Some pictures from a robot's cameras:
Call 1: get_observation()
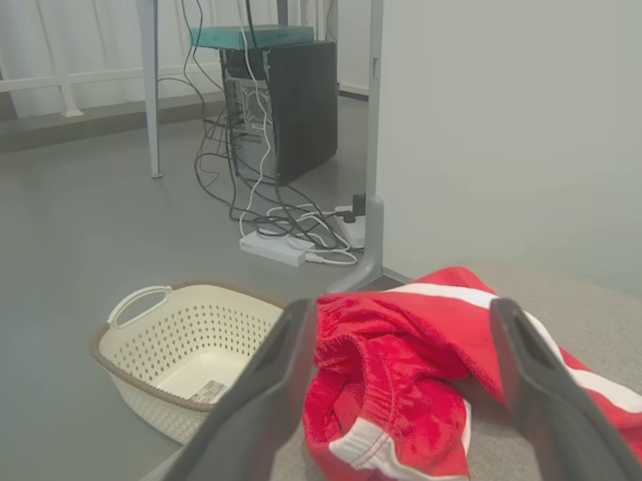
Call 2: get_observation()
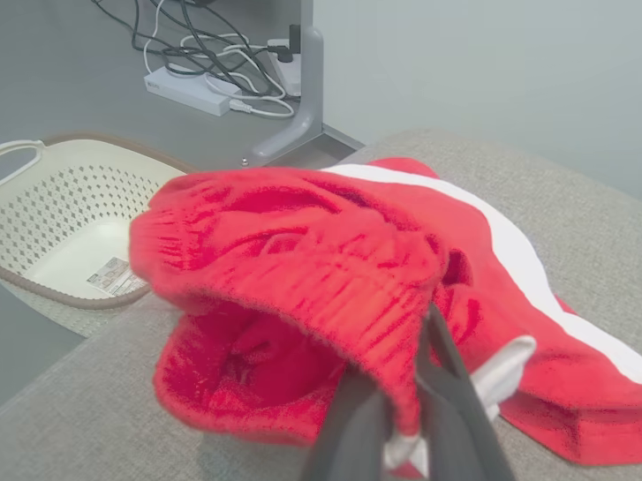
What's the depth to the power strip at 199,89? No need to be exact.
1.07 m
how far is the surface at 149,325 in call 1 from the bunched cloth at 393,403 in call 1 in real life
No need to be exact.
0.68 m
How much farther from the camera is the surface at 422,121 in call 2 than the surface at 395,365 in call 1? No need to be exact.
0.47 m
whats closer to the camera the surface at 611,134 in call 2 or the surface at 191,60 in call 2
The surface at 611,134 in call 2
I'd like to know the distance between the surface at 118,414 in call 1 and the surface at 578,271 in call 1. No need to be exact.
0.76 m
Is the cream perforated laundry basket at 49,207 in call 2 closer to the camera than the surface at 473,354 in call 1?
Nope
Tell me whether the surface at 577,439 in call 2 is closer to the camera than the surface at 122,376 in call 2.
Yep
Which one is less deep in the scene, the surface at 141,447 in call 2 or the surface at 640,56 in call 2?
The surface at 141,447 in call 2
